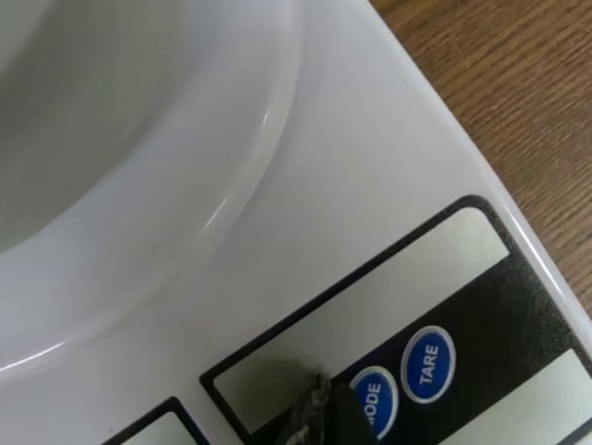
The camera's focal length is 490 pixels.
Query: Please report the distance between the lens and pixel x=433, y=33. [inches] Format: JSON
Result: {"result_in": 5.1}
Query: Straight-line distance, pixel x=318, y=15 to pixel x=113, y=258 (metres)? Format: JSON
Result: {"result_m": 0.065}
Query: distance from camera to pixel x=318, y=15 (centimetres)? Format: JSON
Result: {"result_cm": 10.7}
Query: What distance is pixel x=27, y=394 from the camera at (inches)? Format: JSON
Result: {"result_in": 3.9}
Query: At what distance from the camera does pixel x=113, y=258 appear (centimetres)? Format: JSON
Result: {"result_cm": 9.5}
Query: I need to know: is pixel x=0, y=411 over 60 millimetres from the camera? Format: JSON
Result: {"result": true}
